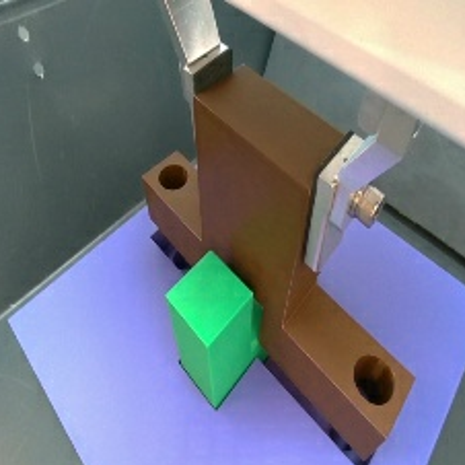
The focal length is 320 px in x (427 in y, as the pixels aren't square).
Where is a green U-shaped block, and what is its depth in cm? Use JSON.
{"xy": [215, 317], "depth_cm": 14.7}
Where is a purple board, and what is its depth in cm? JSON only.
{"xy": [97, 338], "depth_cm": 20.0}
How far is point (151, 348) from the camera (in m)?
0.198
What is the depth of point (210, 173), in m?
0.143
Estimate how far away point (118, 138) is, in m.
0.304
